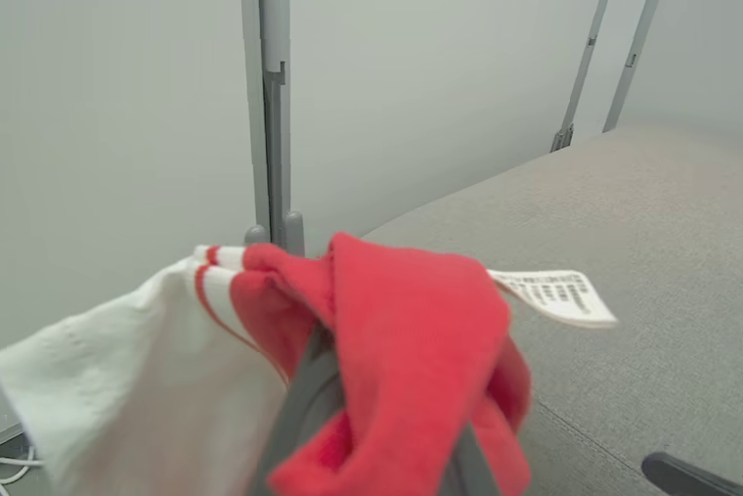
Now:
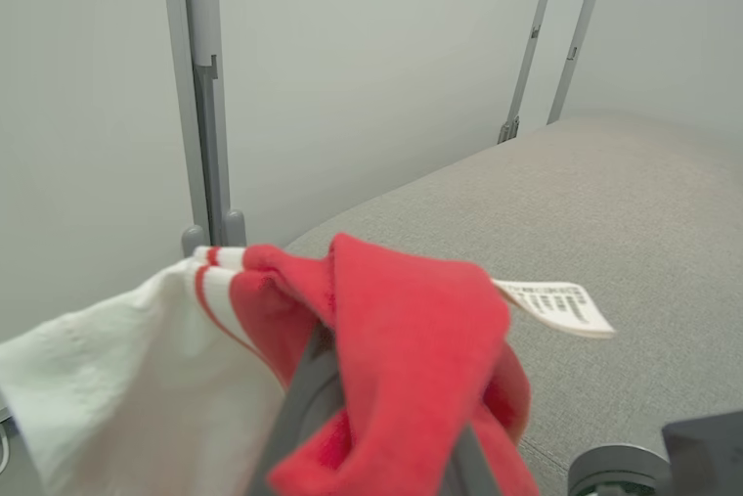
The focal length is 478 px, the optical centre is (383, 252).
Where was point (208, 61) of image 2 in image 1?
[277, 67]
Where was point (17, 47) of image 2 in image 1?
[108, 52]
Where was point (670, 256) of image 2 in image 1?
[742, 265]
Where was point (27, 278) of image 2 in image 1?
[106, 270]
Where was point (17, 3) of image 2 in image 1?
[110, 11]
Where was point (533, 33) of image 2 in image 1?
[590, 41]
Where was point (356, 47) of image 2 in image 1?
[415, 54]
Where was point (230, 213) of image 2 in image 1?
[290, 214]
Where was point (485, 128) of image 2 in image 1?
[539, 136]
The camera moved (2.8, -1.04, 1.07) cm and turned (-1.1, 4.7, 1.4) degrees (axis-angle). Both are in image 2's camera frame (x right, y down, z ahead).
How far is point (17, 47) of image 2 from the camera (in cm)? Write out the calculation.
Match in image 1: (108, 52)
Lens distortion: too large to triangulate
Depth ≈ 49.2 cm
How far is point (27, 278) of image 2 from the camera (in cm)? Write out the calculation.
Match in image 1: (106, 270)
Lens distortion: too large to triangulate
Depth ≈ 60.2 cm
